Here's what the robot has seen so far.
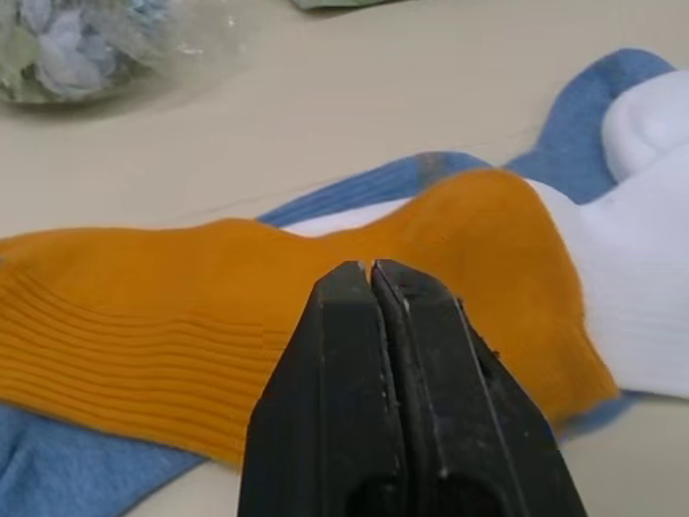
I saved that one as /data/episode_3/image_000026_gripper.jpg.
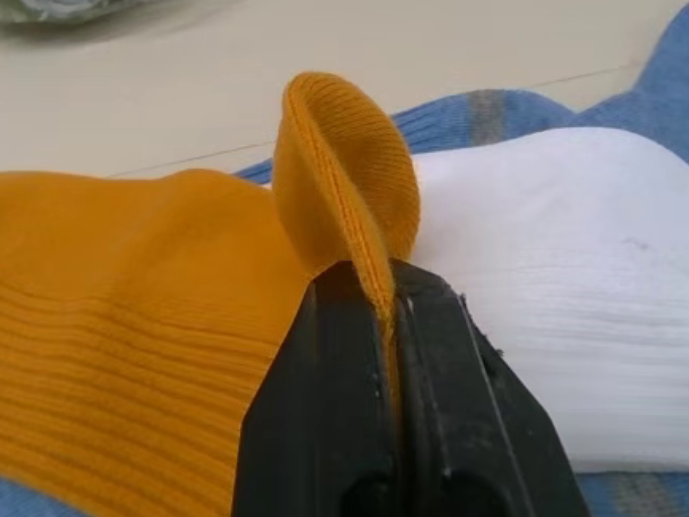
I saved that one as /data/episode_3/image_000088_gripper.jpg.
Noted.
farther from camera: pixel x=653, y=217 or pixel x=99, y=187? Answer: Pixel x=99, y=187
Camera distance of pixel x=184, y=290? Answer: About 4.9 inches
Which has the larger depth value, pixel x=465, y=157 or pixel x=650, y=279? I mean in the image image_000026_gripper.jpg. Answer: Pixel x=465, y=157
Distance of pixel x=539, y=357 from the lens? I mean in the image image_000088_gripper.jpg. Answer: About 4.4 inches
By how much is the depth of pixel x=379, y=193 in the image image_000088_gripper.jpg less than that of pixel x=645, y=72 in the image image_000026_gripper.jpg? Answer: 6.1 inches
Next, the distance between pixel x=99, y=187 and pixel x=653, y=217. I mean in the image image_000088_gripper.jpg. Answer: About 5.3 inches
